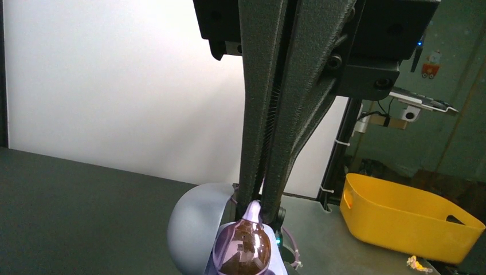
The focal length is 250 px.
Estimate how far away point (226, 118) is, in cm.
75.4
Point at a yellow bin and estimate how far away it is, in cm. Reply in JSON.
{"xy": [402, 219], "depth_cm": 58.9}
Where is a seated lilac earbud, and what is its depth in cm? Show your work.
Position in the image: (242, 250)
Opposite edges: (217, 237), (268, 237)
Apparent size = 268 - 217 = 51 px
True size ≈ 1.7 cm
Distance = focal length × true size / apparent size = 250 × 1.7 / 51 = 8.3 cm
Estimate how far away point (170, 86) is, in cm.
72.8
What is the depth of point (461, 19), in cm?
235.6
